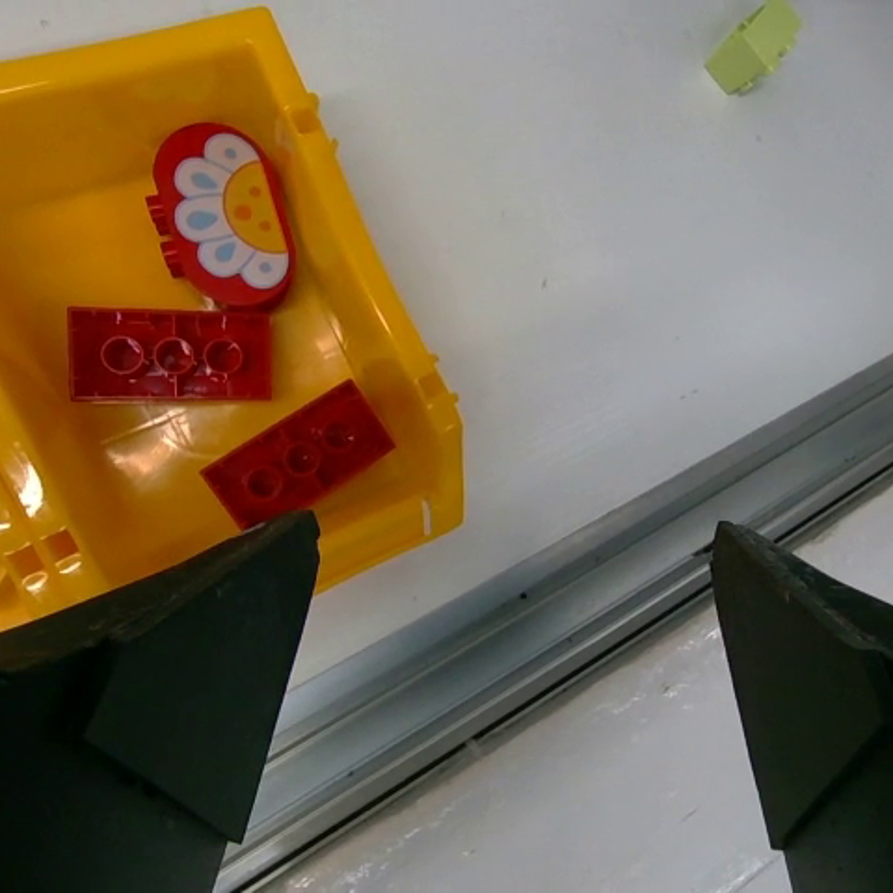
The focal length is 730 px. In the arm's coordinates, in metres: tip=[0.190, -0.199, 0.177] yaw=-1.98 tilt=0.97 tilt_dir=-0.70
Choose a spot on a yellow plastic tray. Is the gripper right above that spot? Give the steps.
Yellow plastic tray: at (75, 501)
Where the gripper would land: (390, 507)
Gap right in the picture ≈ -0.094 m
Gap up in the picture ≈ 0.003 m
Picture right, in the arm's axes = (cos(yaw), sin(yaw)) = (cos(-1.98), sin(-1.98)) = (-0.398, -0.917)
Picture up, in the arm's axes = (-sin(yaw), cos(yaw)) = (0.917, -0.398)
Move = gap right * picture right + gap up * picture up = -0.094 * (-0.398, -0.917) + 0.003 * (0.917, -0.398) = (0.040, 0.085) m
Goal = tip + move = (0.190, -0.199) + (0.040, 0.085) = (0.230, -0.114) m
Distance to move = sqrt(0.040^2 + 0.085^2) = 0.094 m
Lined up (within 0.02 m)? 0.094 >= 0.02, so no
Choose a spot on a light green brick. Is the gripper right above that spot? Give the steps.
Light green brick: at (759, 41)
Where the gripper would land: (390, 507)
Gap right in the picture ≈ 0.168 m
Gap up in the picture ≈ 0.213 m
Picture right, in the arm's axes = (cos(yaw), sin(yaw)) = (cos(-1.98), sin(-1.98)) = (-0.398, -0.917)
Picture up, in the arm's axes = (-sin(yaw), cos(yaw)) = (0.917, -0.398)
Move = gap right * picture right + gap up * picture up = 0.168 * (-0.398, -0.917) + 0.213 * (0.917, -0.398) = (0.128, -0.239) m
Goal = tip + move = (0.190, -0.199) + (0.128, -0.239) = (0.318, -0.438) m
Distance to move = sqrt(0.128^2 + (-0.239)^2) = 0.271 m
Lined up (within 0.02 m)? 0.271 >= 0.02, so no
